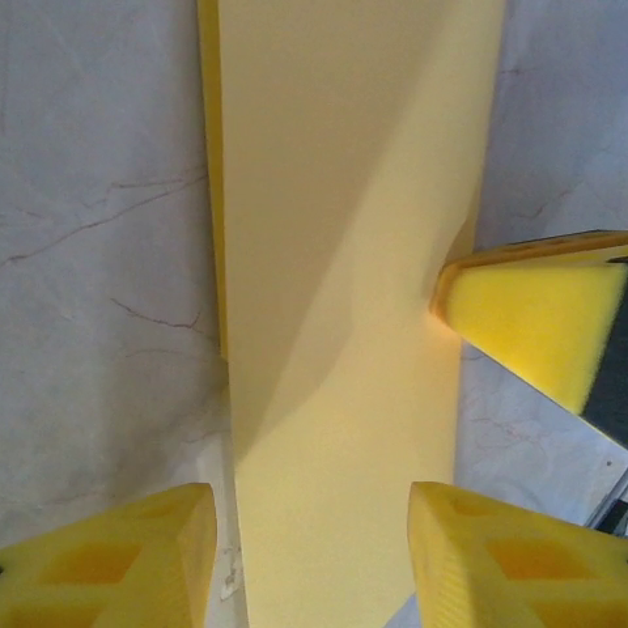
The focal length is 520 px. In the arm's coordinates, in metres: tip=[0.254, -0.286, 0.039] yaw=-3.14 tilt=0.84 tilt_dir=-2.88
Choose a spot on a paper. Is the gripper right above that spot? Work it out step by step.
Paper: pixel (356, 104)
Going straight down, the gripper lands at: (238, 469)
Error right in the image ≈ 0.032 m
Error up in the image ≈ 0.073 m
Image right, in the arm's axes = (cos(yaw), sin(yaw)) = (cos(-3.14), sin(-3.14)) = (-1.000, -0.002)
Image up, in the arm's axes = (-sin(yaw), cos(yaw)) = (0.002, -1.000)
Move = error right × image right + error up × image up = 0.032 × (-1.000, -0.002) + 0.073 × (0.002, -1.000) = (-0.032, -0.073) m
Goal = tip + move = (0.254, -0.286) + (-0.032, -0.073) = (0.222, -0.359) m
Distance to move = √((-0.032)² + (-0.073)²) = 0.080 m
Lined up (within 0.02 m)? 0.080 ≥ 0.02, so no
